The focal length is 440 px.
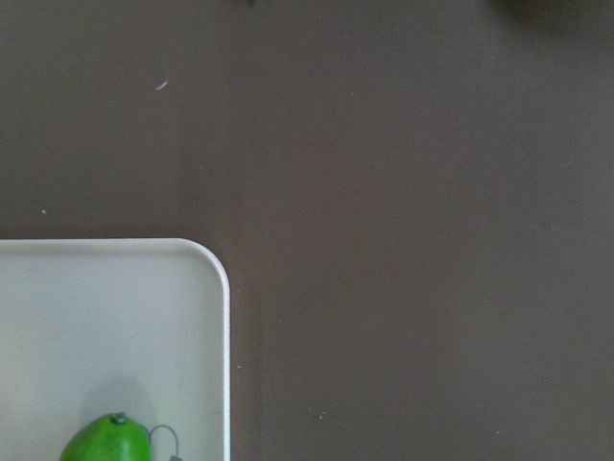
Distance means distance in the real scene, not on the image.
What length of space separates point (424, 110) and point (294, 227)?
104 millimetres

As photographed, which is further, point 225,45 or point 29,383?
point 29,383

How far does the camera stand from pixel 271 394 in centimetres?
27.8

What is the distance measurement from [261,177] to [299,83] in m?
0.063

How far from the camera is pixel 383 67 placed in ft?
0.869

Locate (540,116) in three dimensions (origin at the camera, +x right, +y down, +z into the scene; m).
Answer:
(0.130, -0.063, 0.247)

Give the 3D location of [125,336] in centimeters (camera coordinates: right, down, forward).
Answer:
(-12.3, 7.2, 29.7)

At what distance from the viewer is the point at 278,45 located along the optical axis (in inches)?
10.94

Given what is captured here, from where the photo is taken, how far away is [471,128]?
0.836 ft

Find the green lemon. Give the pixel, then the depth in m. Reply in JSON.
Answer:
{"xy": [106, 443], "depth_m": 0.271}

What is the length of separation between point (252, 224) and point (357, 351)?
0.101 m

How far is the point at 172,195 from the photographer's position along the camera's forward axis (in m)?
0.292

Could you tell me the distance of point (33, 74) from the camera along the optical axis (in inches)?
12.40

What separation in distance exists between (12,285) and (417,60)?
31.3cm

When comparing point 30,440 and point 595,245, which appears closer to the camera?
point 595,245

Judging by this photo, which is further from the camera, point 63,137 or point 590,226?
point 63,137

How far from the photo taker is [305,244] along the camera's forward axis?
0.274m

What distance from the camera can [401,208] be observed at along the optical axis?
26.3cm
